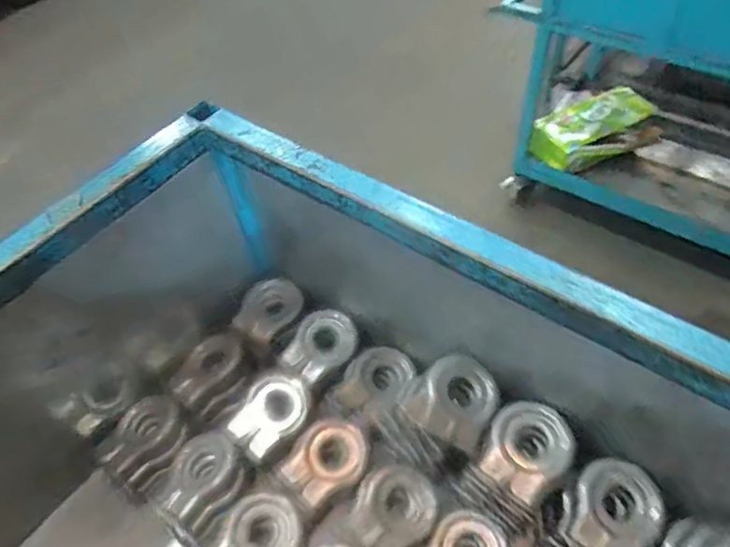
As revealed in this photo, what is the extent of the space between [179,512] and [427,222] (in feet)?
1.592

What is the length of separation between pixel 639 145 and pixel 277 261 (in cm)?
137.4

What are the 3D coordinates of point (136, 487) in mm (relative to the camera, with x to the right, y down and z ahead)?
(-320, 299, 771)

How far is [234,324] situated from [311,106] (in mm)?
1033

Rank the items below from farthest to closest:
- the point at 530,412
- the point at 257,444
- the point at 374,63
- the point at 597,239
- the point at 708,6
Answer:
the point at 597,239, the point at 374,63, the point at 708,6, the point at 257,444, the point at 530,412

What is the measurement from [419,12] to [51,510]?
62.61 inches

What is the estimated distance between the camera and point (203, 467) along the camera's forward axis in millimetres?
761

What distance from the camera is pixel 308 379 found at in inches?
32.81

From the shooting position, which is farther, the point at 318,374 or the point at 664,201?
the point at 664,201

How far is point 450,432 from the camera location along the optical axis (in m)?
0.691

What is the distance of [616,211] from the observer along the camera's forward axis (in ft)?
5.824

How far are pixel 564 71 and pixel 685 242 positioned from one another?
0.736 metres

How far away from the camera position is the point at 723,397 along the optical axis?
0.461 metres

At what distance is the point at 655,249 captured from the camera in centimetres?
179.4

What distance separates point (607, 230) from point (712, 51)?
59.0cm

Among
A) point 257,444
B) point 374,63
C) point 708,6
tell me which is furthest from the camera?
point 374,63

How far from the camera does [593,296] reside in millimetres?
492

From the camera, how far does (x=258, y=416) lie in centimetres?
78.4

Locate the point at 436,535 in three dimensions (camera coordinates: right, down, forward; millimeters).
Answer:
(90, 327, 690)

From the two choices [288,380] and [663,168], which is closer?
[288,380]

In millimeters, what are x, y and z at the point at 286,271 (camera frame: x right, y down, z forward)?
(-129, -4, 909)

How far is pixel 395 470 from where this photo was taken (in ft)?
2.413

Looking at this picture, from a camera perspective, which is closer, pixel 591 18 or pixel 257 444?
pixel 257 444
